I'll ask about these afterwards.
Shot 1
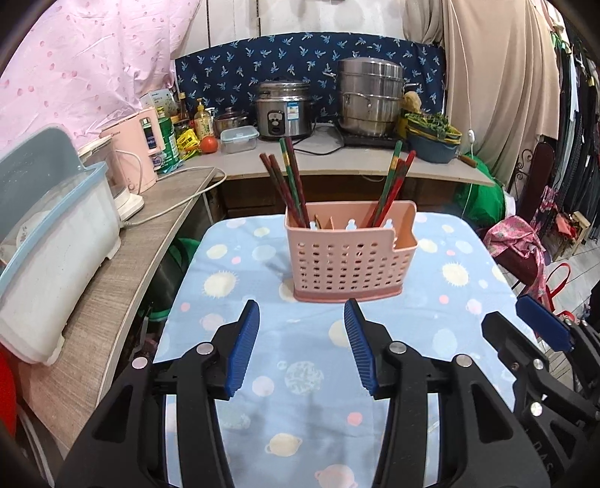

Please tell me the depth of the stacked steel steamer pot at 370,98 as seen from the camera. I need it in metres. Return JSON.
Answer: {"result_m": 0.695}
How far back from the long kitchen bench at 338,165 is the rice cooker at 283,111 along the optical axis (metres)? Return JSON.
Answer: {"result_m": 0.108}
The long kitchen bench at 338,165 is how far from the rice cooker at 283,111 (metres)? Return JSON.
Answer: {"result_m": 0.349}
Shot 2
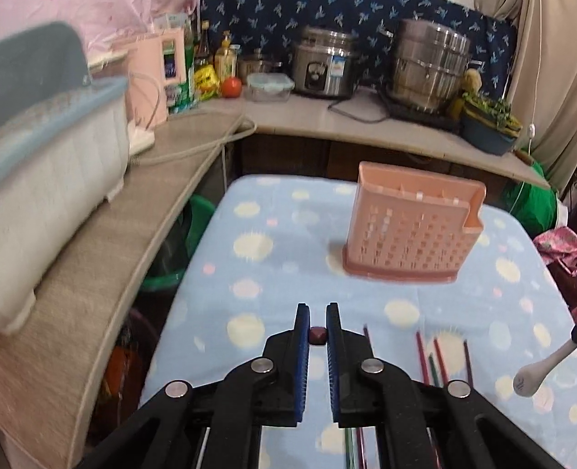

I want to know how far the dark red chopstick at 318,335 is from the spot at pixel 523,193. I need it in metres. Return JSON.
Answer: {"result_m": 1.175}
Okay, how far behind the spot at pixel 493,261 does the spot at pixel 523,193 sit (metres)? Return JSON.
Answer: {"result_m": 0.408}
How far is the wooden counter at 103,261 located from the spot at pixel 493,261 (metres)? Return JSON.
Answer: {"result_m": 0.624}
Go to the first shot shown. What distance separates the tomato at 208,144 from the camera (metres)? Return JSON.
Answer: {"result_m": 0.836}
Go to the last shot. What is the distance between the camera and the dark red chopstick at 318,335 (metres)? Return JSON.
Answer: {"result_m": 0.121}
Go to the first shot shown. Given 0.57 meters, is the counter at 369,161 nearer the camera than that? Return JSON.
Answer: {"result": false}
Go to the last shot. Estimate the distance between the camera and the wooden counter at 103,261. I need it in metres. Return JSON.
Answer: {"result_m": 0.302}
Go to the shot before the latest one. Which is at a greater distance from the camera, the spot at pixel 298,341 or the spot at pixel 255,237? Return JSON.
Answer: {"result": "spot at pixel 255,237"}
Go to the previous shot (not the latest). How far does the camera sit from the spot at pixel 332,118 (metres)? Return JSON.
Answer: {"result_m": 1.130}
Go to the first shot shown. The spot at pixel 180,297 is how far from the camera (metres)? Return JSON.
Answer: {"result_m": 0.380}
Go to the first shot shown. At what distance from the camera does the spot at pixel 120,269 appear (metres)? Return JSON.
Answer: {"result_m": 0.340}
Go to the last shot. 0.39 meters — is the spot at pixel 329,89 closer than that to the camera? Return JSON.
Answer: {"result": false}
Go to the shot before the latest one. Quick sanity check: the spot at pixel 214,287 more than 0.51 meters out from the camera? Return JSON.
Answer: {"result": false}
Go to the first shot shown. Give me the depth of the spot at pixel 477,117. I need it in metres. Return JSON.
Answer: {"result_m": 0.841}
